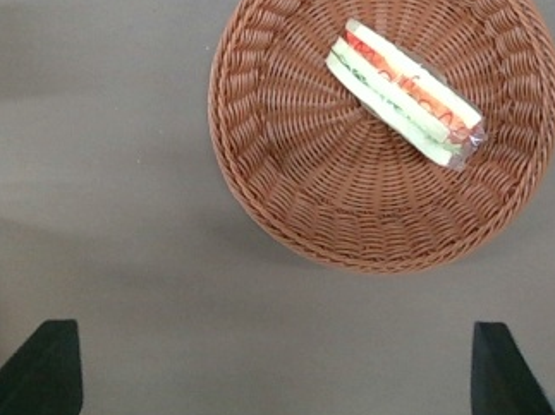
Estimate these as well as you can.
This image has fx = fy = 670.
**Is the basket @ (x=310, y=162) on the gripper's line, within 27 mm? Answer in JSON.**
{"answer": false}

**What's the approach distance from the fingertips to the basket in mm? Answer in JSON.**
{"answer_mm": 439}

